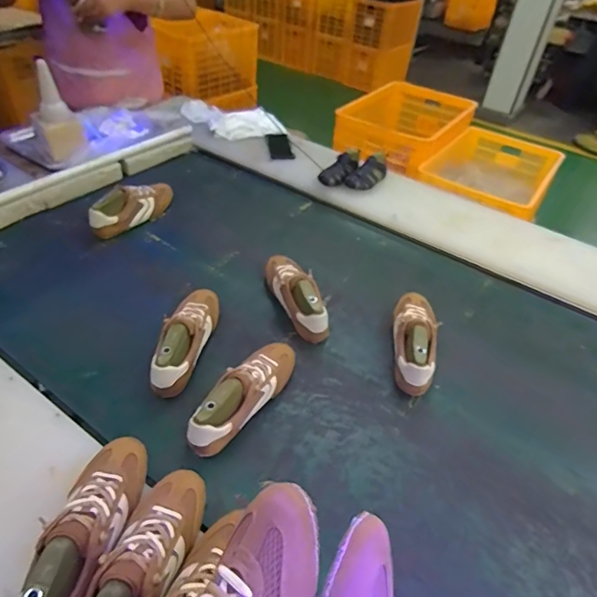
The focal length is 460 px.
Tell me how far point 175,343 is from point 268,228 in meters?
0.51

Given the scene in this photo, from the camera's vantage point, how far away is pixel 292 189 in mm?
1356

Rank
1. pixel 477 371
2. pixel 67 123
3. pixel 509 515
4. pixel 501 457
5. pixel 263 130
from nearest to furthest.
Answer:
pixel 509 515 → pixel 501 457 → pixel 477 371 → pixel 67 123 → pixel 263 130

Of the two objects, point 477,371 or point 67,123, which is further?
point 67,123

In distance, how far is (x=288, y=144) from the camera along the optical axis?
145.2cm

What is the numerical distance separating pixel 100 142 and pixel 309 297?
2.742 ft

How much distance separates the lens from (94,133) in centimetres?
130.1

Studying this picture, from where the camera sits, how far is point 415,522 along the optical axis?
65.6 centimetres

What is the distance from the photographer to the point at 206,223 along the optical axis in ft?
3.94

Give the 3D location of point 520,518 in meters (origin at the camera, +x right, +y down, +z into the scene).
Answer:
(0.341, 0.337, 0.702)

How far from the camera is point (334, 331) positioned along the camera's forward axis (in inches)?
37.37

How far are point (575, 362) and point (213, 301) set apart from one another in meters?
0.76

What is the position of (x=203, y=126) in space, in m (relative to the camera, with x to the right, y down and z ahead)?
(-0.316, -0.572, 1.526)

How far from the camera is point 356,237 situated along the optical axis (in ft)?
3.96

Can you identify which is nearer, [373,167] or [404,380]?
[404,380]

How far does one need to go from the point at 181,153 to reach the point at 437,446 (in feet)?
3.77

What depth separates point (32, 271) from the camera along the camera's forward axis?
1.00 m

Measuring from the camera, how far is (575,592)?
2.047 ft

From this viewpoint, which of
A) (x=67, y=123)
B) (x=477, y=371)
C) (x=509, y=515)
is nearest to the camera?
(x=509, y=515)

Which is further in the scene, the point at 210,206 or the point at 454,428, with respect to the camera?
the point at 210,206

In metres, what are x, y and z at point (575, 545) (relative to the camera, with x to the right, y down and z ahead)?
(0.408, 0.364, 0.673)

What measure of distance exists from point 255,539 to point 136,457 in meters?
0.36

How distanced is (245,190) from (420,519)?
3.249ft
